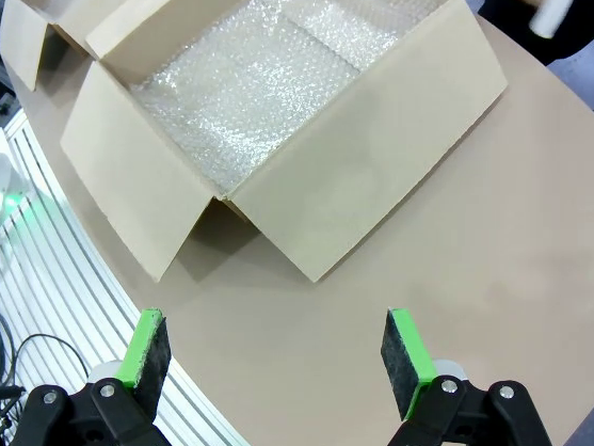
distance from camera to point (192, 10)? Give it in cm. Round it.
Answer:
47 centimeters
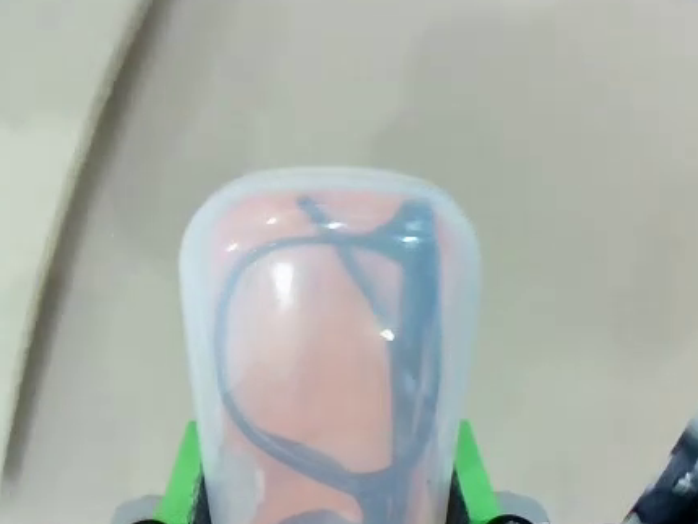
distance from camera to point (612, 513)? Give it in cm. Round it.
Answer:
34 centimeters
